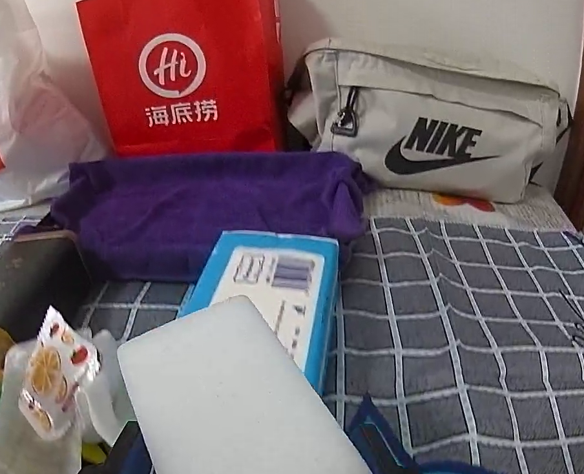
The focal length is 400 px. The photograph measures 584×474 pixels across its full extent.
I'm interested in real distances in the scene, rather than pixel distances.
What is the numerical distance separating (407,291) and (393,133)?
208 millimetres

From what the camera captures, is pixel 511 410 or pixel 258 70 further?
pixel 258 70

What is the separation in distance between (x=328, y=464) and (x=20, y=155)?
1.731 ft

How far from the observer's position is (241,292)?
243mm

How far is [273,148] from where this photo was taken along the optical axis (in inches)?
19.79

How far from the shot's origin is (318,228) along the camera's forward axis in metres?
0.40

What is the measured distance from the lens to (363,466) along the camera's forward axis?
8.0cm

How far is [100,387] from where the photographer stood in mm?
168

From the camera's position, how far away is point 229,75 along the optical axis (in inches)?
17.59

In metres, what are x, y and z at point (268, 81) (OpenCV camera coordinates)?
(-0.024, -0.188, 0.453)

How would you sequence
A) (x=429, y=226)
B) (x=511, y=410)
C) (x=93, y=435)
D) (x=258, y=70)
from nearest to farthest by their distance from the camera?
1. (x=93, y=435)
2. (x=511, y=410)
3. (x=429, y=226)
4. (x=258, y=70)

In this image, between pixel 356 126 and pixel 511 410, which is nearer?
pixel 511 410

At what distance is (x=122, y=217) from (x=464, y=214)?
15.65 inches

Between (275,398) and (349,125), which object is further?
(349,125)

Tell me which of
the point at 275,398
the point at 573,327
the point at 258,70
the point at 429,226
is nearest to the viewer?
the point at 275,398

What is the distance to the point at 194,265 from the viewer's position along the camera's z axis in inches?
12.79

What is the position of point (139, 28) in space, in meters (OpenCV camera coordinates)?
(-0.170, -0.265, 0.412)

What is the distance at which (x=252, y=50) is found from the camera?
43.0 cm

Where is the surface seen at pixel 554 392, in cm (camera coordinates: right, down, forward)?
(20.2, 10.2, 23.5)

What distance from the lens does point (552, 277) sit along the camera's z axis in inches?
13.78

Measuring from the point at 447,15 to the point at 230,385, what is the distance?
1.941ft

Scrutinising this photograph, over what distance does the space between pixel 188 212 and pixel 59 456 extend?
305 millimetres

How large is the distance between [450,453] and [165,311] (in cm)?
23.9
